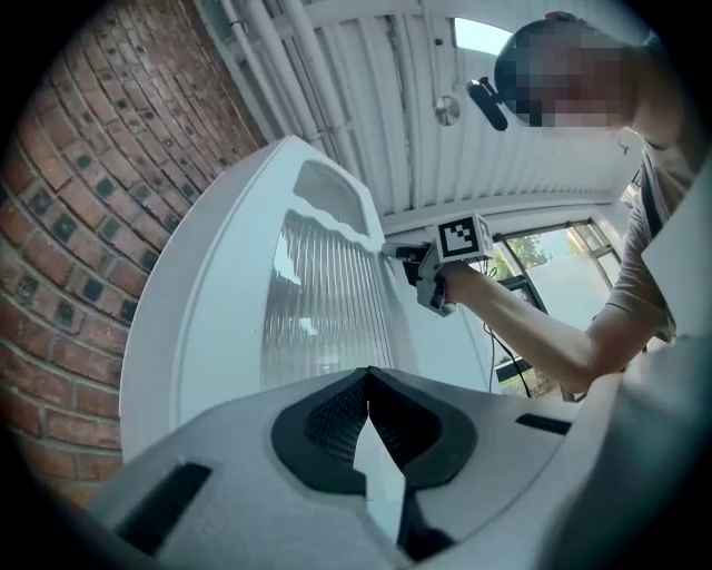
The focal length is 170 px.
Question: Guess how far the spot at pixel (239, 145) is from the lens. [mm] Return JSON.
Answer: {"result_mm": 538}

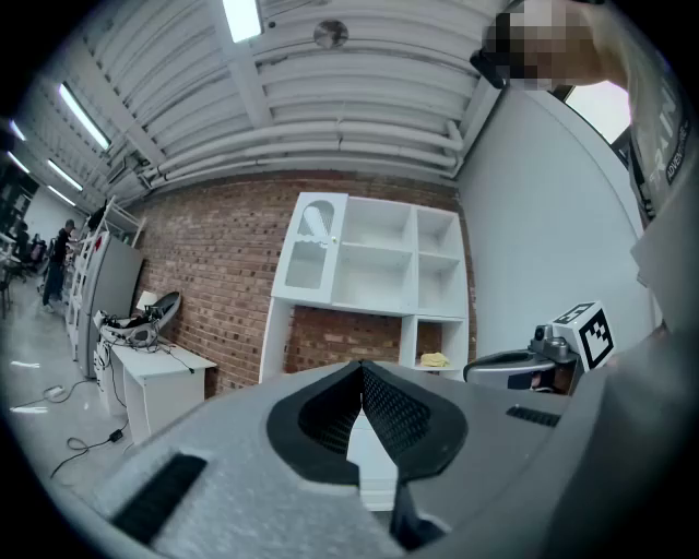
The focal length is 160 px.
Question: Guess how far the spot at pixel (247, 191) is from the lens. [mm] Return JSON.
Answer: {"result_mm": 1369}

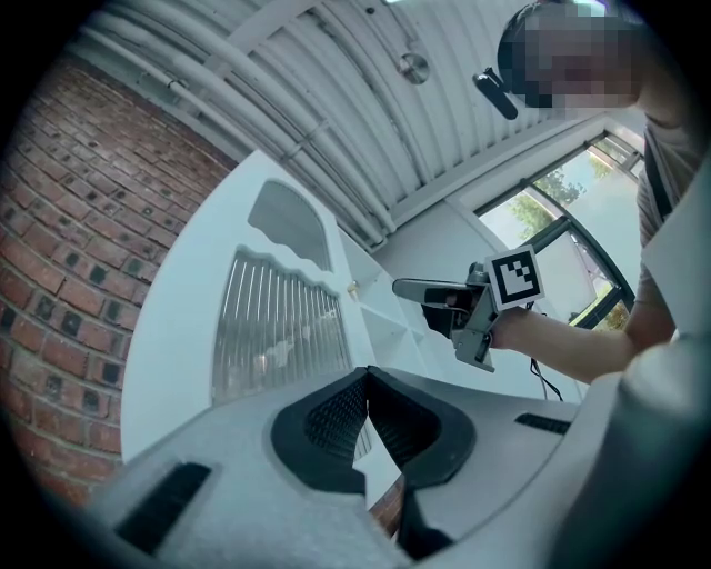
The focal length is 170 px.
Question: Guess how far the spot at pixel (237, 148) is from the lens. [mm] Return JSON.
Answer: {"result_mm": 695}

